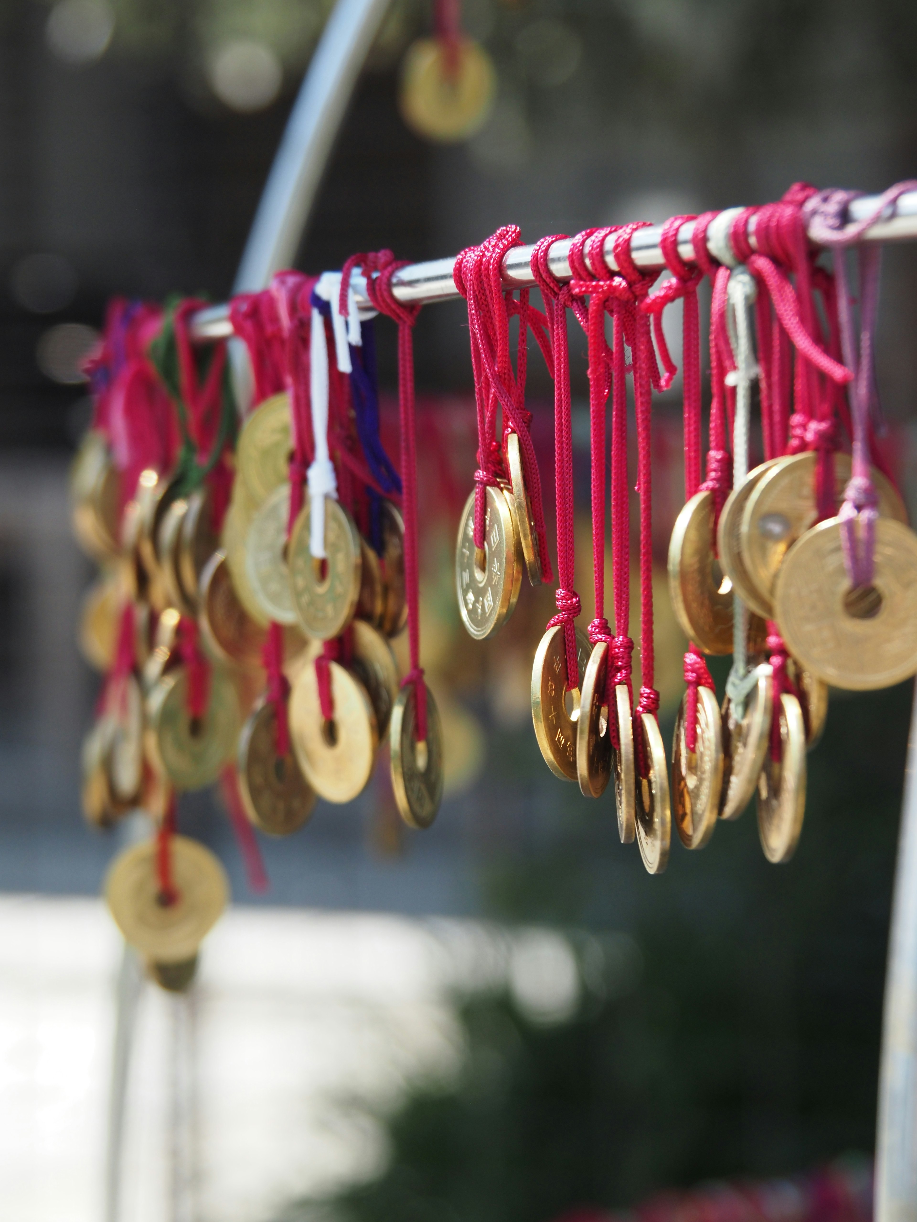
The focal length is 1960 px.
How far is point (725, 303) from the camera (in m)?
0.261
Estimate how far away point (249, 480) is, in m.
0.339
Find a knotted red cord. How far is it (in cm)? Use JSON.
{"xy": [692, 425], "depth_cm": 26.9}
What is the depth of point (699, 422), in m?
0.274
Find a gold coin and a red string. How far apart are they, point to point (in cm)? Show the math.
Gold coin: pixel (784, 786), depth ≈ 26.7 cm
Red string: pixel (561, 444), depth ≈ 27.3 cm
Difference in the image plane ≈ 5.6 cm
Depth difference = 27.3 - 26.7 = 0.6 cm
Straight-line distance = √(difference in the image plane² + depth difference²) = √(5.6² + 0.6²) = 5.6 cm
